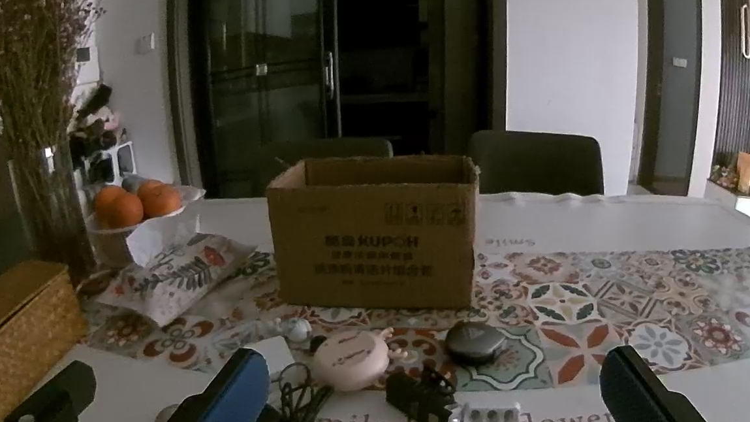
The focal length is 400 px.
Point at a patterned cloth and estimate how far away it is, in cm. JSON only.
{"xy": [722, 305], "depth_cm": 43.8}
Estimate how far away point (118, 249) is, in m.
0.529
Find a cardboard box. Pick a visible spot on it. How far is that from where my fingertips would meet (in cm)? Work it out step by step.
Where the fingertips would meet: pixel (435, 346), depth ≈ 12.9 cm
Cardboard box: pixel (363, 231), depth ≈ 42.2 cm
Ahead = object depth - fingertip depth = 42.2 - 12.9 = 29.3 cm
Right of the fingertips ≈ -7.4 cm
Down from the fingertips ≈ -4.0 cm
Total distance = sqrt(ahead^2 + right^2 + down^2) = sqrt(29.3^2 + (-7.4)^2 + (-4.0)^2) = 30.5 cm
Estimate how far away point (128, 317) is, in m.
0.425
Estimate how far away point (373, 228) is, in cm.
42.0
